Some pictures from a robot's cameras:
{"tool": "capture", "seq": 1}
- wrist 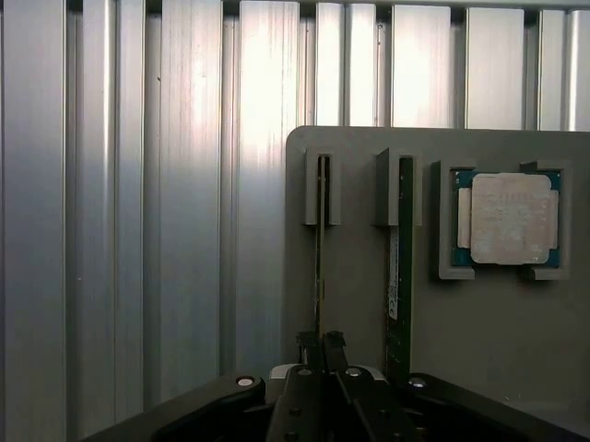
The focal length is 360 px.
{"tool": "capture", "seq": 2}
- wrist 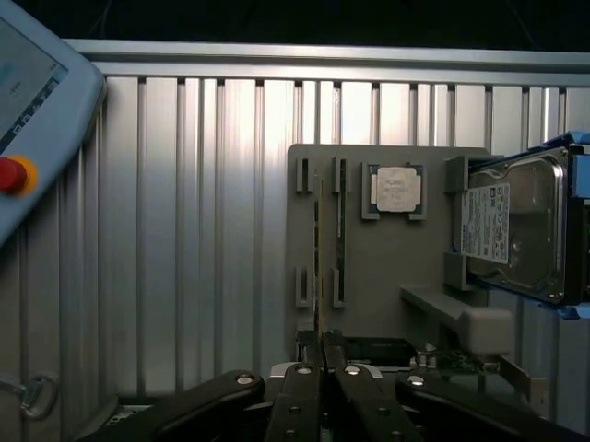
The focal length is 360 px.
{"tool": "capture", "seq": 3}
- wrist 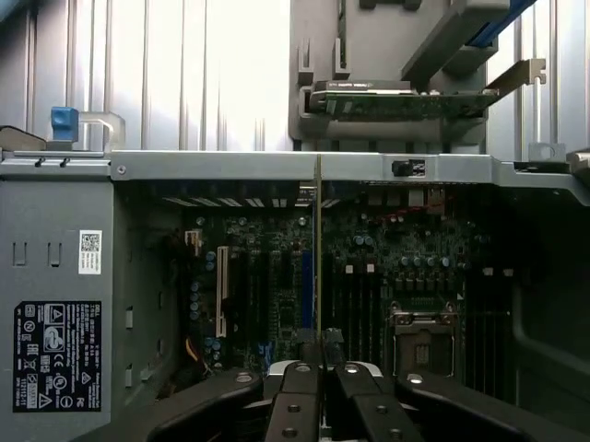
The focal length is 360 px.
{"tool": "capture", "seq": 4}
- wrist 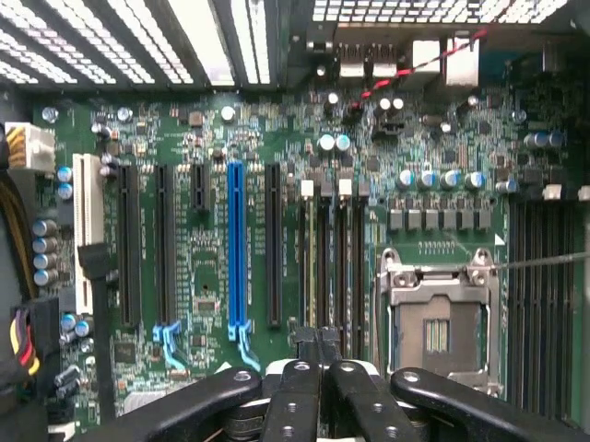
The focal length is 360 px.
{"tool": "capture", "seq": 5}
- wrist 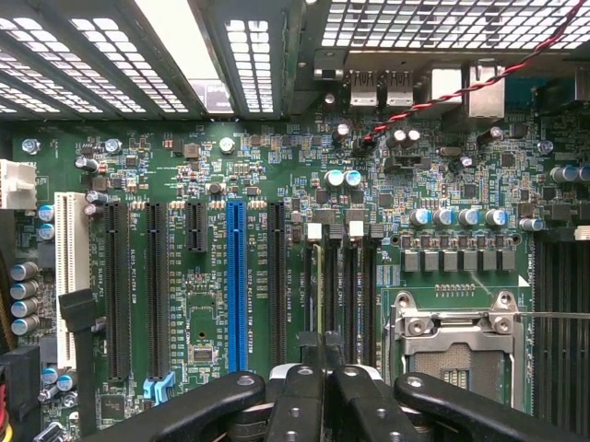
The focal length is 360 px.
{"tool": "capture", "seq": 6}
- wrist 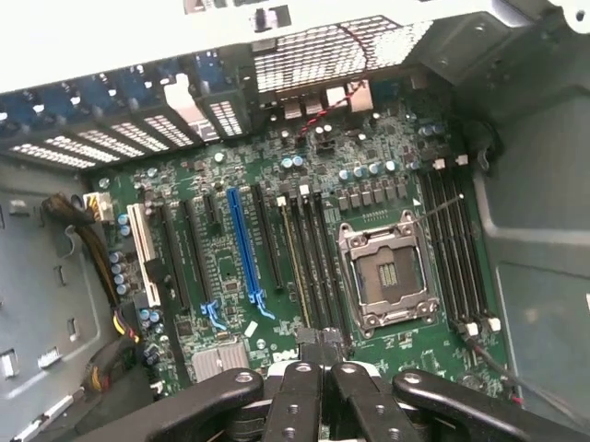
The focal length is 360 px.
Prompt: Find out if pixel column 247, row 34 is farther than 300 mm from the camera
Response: No

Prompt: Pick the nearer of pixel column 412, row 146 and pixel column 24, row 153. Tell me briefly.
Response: Pixel column 24, row 153 is closer to the camera.

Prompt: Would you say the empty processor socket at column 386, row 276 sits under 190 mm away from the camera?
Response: No

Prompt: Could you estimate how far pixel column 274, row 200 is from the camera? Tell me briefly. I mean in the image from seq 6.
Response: It's about 313 mm away.

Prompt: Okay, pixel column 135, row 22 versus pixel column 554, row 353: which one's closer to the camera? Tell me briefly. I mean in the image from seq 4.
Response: Pixel column 135, row 22 is closest.

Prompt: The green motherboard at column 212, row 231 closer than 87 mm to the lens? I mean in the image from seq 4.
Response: No

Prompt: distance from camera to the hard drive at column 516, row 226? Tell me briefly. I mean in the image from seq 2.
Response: It's about 264 mm away.

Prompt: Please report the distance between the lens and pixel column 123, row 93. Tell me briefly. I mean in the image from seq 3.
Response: 375 mm or so.

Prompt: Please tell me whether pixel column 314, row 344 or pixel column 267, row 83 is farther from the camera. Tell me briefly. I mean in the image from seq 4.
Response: Pixel column 267, row 83 is further away.

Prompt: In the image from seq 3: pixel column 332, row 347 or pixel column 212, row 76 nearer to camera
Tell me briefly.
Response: That would be pixel column 332, row 347.

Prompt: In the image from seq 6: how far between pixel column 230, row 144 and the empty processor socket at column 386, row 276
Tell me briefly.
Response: That's roughly 177 mm.

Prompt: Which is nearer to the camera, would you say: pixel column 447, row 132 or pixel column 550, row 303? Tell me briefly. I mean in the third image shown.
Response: It looks like pixel column 550, row 303 is nearer.

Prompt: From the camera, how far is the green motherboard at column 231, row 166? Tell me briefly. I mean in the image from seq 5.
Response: Its depth is about 190 mm.

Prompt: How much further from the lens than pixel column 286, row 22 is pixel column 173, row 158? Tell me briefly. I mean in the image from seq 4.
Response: Approximately 70 mm.

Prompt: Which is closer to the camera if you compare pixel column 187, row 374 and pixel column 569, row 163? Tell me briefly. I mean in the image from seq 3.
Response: Pixel column 569, row 163, by the look of it.

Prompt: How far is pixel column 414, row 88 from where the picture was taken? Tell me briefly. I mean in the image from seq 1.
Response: Pixel column 414, row 88 sits about 189 mm away.

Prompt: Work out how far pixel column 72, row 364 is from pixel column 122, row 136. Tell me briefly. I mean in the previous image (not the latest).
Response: My estimate is 116 mm.

